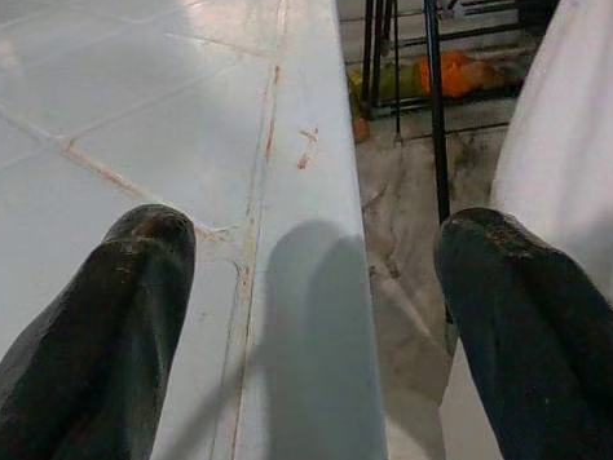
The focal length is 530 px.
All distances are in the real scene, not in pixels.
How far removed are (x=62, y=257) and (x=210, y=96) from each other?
0.356 feet

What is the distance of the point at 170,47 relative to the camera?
0.296 metres

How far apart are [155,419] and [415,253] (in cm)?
100.9

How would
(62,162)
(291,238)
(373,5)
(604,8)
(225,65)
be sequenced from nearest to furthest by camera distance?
(291,238)
(62,162)
(225,65)
(604,8)
(373,5)

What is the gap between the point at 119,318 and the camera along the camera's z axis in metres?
0.066

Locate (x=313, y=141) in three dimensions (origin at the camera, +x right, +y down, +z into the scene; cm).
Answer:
(0.3, -3.3, 19.8)

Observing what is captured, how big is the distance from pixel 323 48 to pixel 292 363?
186 mm

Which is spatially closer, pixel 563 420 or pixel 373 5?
pixel 563 420

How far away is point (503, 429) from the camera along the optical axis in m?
0.083

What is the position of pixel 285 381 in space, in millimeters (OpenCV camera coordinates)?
(-5, 34, 121)

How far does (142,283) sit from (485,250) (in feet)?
0.176

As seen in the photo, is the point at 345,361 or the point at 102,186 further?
the point at 102,186

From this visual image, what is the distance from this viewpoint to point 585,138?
1.357ft

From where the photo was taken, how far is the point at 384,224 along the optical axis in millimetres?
1135

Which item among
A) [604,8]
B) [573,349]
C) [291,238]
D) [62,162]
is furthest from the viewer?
[604,8]

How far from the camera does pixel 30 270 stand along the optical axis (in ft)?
0.527

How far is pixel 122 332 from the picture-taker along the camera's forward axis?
0.215 ft

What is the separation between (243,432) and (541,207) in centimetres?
41.9

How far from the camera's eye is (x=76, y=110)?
246 millimetres

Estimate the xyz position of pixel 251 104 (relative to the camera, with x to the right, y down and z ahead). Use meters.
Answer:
(-0.024, -0.055, 0.227)

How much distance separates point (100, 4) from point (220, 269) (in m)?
0.331

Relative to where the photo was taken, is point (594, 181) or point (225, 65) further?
point (594, 181)

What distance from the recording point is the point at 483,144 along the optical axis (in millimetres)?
1287
